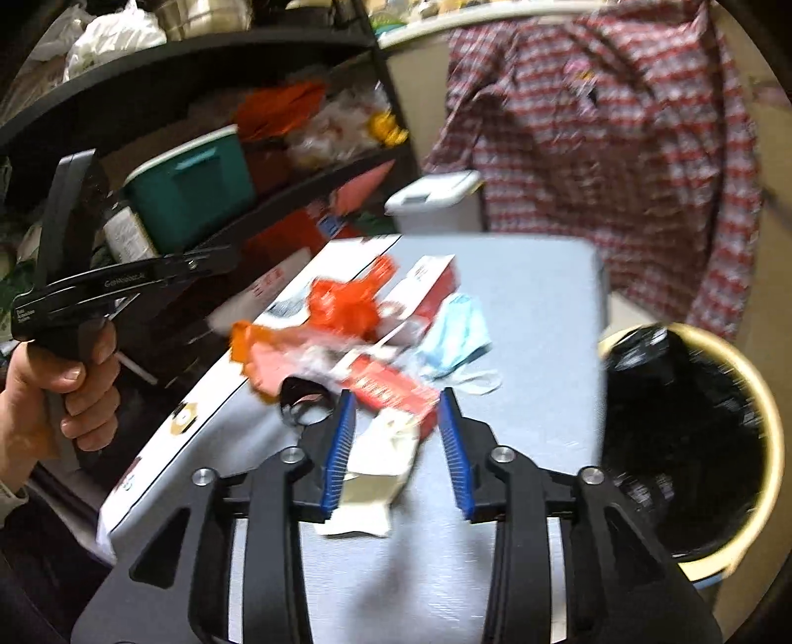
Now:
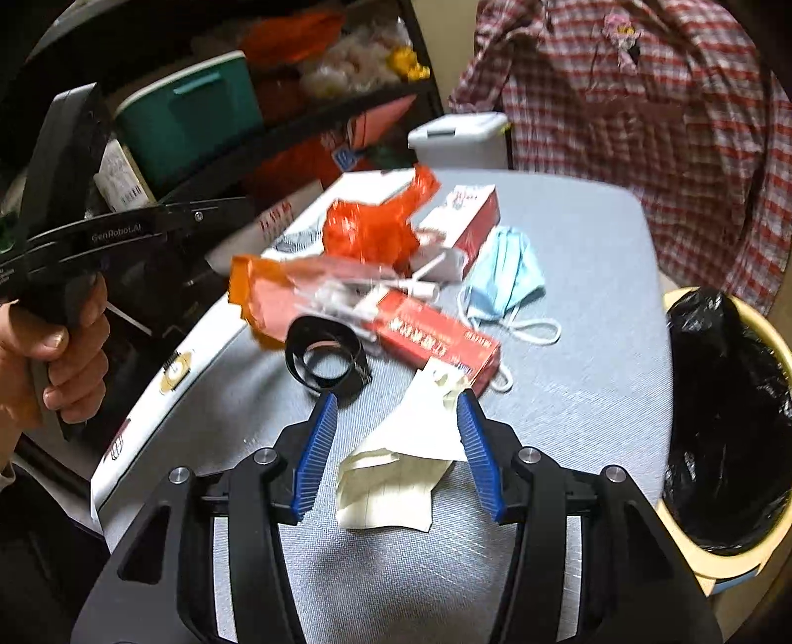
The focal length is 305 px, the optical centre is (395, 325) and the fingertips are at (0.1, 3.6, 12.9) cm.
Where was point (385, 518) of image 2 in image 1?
[347, 526]
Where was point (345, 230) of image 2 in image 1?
[323, 305]
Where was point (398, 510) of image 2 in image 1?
[358, 520]
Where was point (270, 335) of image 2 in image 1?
[265, 390]
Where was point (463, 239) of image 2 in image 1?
[420, 308]
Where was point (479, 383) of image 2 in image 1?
[426, 426]
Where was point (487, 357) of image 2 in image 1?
[432, 405]
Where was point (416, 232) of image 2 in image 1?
[379, 307]
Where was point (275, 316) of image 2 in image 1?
[269, 374]
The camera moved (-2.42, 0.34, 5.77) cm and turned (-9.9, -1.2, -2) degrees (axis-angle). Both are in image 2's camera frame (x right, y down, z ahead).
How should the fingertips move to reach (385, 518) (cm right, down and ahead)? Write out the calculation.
Same point in image 1: (347, 526)
Lens distortion: too large to triangulate
Estimated depth ≈ 13.4 cm
Right of the camera ≈ -0.5 cm
Down from the camera ≈ 10.0 cm
Offset = (right, down, depth) − fingertips = (-0.5, 10.0, 13.4) − (0.1, 3.6, 12.9) = (-0.6, 6.4, 0.5) cm
Between the fingers? no
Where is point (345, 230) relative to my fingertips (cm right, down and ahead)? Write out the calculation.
Same point in image 1: (323, 305)
Lens distortion: too large to triangulate
Estimated depth ≈ 25.4 cm
Right of the camera ≈ -4.4 cm
Down from the camera ≈ -8.3 cm
Offset = (right, down, depth) − fingertips = (-4.4, -8.3, 25.4) − (0.1, 3.6, 12.9) = (-4.5, -11.9, 12.5) cm
Between the fingers? no
